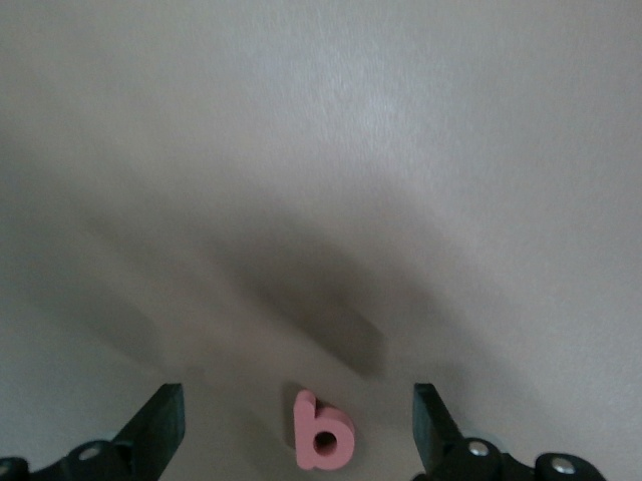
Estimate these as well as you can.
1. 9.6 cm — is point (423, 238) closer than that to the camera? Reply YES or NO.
NO
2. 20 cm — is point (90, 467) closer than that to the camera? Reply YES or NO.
YES
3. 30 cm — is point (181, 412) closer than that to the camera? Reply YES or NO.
YES
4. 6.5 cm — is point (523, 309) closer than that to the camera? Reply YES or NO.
NO
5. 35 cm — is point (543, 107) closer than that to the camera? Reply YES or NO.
YES
